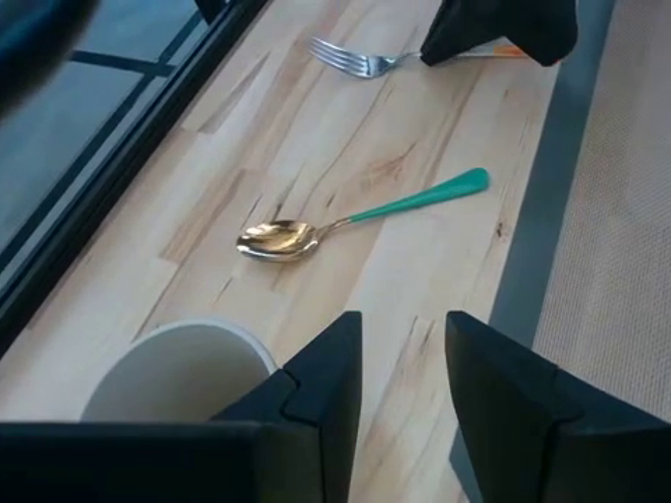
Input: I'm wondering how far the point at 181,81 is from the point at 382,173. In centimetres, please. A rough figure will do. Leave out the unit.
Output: 22
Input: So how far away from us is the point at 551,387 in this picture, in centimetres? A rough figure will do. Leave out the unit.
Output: 7
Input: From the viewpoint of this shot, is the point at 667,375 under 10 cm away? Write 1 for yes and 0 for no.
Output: 0
